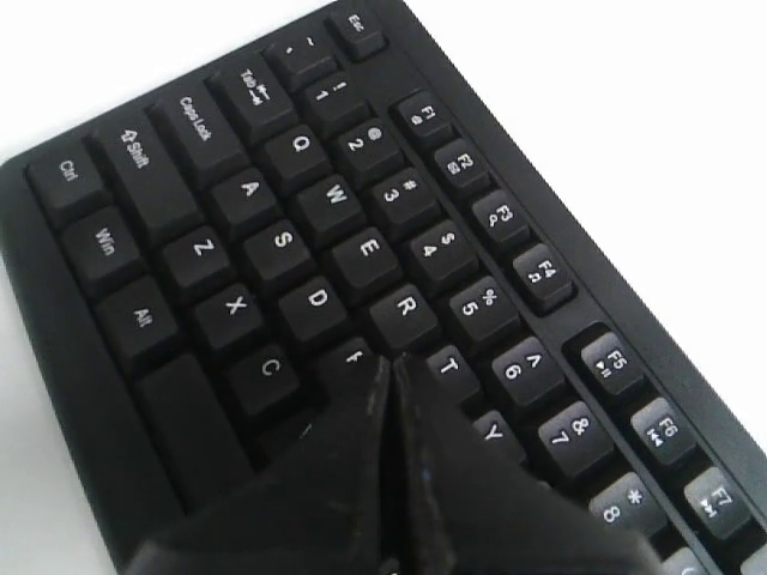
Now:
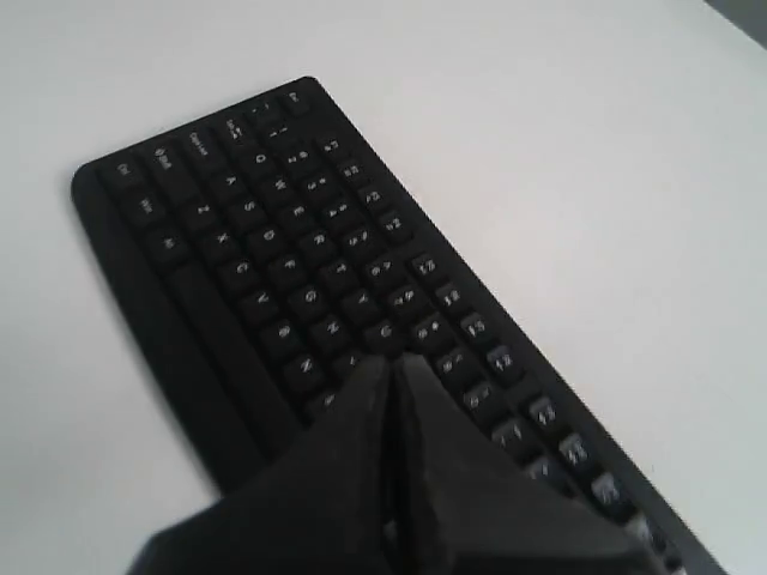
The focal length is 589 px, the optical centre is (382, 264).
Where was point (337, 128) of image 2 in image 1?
[433, 81]
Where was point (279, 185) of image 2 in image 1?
[335, 194]
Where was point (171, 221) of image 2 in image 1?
[148, 269]
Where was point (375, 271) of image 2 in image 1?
[513, 365]
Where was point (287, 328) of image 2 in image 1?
hidden
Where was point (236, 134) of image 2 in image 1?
[259, 98]
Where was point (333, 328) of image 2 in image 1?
hidden
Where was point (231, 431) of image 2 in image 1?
out of view
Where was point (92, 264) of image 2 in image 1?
[28, 335]
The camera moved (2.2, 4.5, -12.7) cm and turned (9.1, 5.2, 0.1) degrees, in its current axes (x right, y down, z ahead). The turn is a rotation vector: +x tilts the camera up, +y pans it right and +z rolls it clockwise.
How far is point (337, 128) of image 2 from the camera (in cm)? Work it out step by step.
Match in image 1: (433, 81)
Lens distortion: small
Without the rotation = (433, 81) rotated by (-9.1, -5.2, -0.1) degrees = (378, 180)
Disparity in y = 180 − 128 = 52 px
Pixels from centre = 180 − 264 = -84 px
Depth = (focal length × move down − pixels from centre × move ahead) / disparity = (589 × 4.5 − (-84) × (-12.7)) / 52 = (2650.5 − 1066.8) / 52 = 1583.7 / 52 = 30.5 cm
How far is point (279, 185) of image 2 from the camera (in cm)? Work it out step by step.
Match in image 1: (335, 194)
Lens distortion: small
Without the rotation = (335, 194) rotated by (-9.1, -5.2, -0.1) degrees = (281, 288)
Disparity in y = 288 − 185 = 103 px
Pixels from centre = 288 − 264 = 24 px
Depth = (focal length × move down − pixels from centre × move ahead) / disparity = (589 × 4.5 − 24 × (-12.7)) / 103 = (2650.5 − (-304.8)) / 103 = 2955.3 / 103 = 28.7 cm
